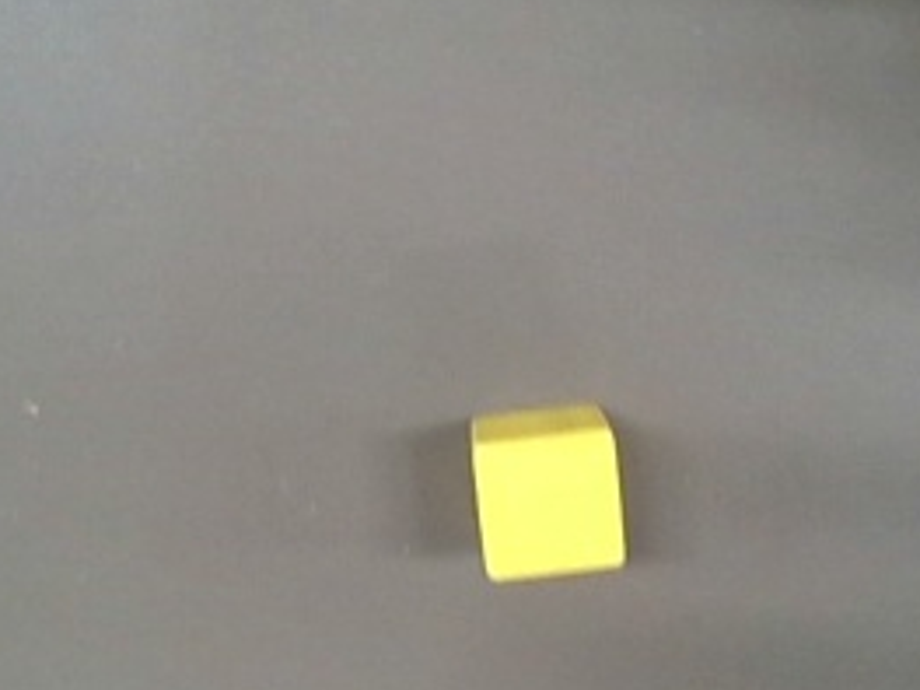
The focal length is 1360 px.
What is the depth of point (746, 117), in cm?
49.8
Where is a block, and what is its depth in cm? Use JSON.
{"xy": [543, 467], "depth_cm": 47.2}
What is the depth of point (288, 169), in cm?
50.4
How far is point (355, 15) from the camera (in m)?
0.49
